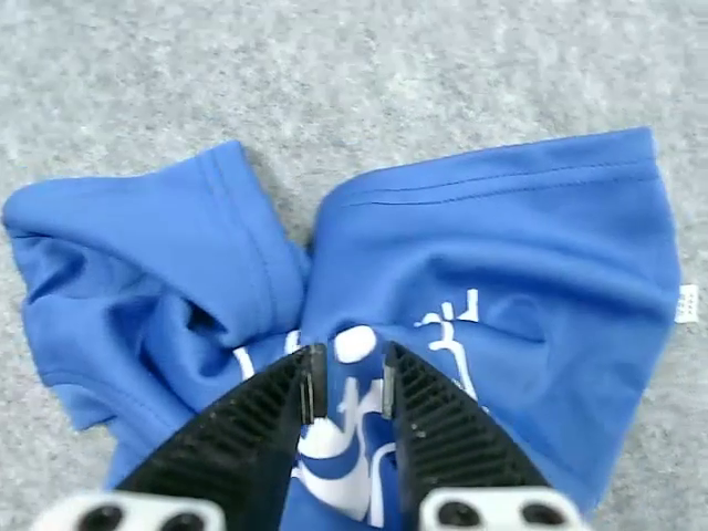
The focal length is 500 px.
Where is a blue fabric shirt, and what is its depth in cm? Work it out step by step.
Position in the image: (520, 264)
Edges: (30, 344), (671, 323)
Apparent span = √((671 − 30)² + (344 − 323)²) = 641 px
Physical span ≈ 21.4 cm
Distance = focal length × physical span ÷ apparent span = 500 × 21.4 ÷ 641 = 16.7 cm
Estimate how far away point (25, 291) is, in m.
0.179
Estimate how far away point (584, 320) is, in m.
0.178
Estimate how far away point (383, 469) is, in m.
0.141
